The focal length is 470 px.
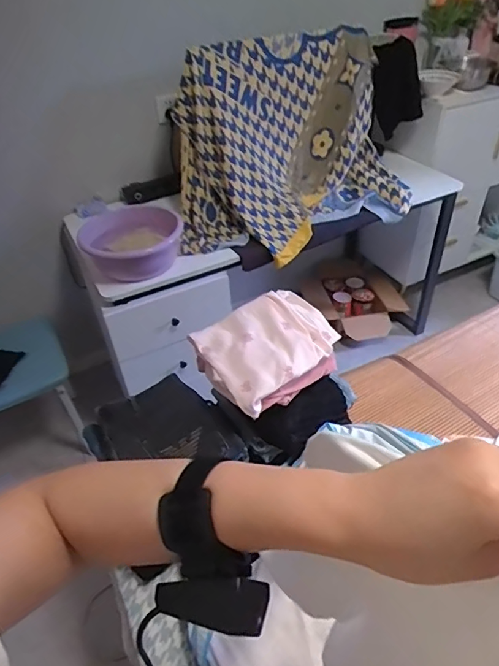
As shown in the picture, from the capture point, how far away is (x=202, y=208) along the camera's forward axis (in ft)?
5.162

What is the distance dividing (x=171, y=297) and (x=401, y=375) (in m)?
0.715

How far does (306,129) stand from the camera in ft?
5.447

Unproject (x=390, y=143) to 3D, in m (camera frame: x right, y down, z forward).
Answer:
(0.558, -0.752, 1.878)

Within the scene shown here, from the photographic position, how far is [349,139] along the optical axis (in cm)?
170.4

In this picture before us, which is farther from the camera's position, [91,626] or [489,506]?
[91,626]

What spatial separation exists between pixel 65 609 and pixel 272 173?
1.491 metres

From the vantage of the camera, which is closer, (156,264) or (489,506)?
(489,506)

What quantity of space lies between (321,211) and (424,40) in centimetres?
98.0

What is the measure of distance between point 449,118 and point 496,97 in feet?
0.740

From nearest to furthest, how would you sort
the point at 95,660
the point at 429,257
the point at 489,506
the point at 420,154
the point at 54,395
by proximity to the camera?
the point at 489,506 < the point at 95,660 < the point at 54,395 < the point at 420,154 < the point at 429,257

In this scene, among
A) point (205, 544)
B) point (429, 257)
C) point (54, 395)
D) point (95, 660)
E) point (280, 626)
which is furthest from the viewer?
point (429, 257)

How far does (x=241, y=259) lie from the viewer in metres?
1.493

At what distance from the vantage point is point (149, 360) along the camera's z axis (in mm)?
1549

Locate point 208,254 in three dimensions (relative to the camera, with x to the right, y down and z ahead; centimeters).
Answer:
(-12.8, -24.3, 146.3)

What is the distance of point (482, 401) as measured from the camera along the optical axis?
1.279 m

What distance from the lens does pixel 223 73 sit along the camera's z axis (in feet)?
4.739

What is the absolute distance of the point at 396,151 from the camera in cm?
189.3

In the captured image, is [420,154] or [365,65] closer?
[365,65]

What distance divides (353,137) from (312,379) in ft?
3.545

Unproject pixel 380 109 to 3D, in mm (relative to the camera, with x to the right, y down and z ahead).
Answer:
(499, -851, 1803)

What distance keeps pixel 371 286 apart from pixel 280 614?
5.831ft

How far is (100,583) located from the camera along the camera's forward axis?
1398mm
